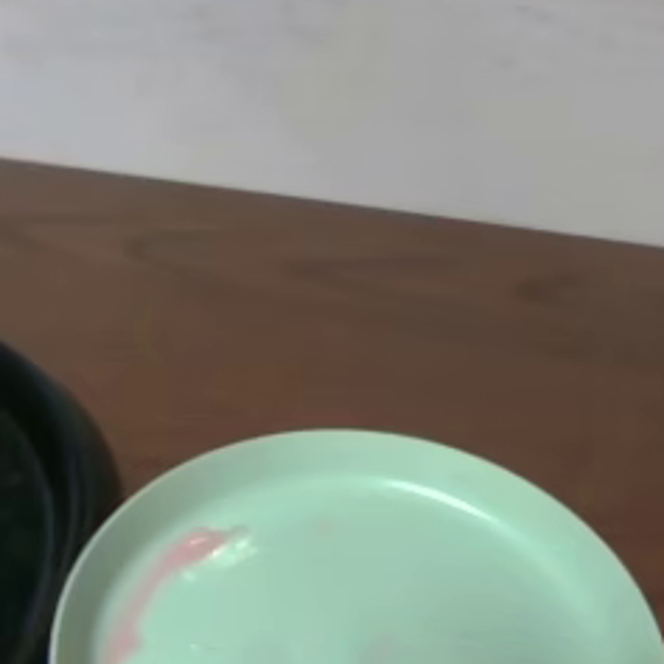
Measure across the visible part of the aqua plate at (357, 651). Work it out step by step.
Actual size ~ 18.7 cm
Edges: (54, 633), (659, 633)
Size in pixels = 659 - 54 = 605 px
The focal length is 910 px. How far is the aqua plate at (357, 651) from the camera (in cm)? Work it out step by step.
Depth = focal length * actual size / size in pixels = 910 * 18.7 / 605 = 28.1 cm
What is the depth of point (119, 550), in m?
0.300
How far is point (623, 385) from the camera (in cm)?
46.4
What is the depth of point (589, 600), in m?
0.311
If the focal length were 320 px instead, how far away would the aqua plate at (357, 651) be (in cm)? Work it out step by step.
Depth = focal length * actual size / size in pixels = 320 * 18.7 / 605 = 9.9 cm
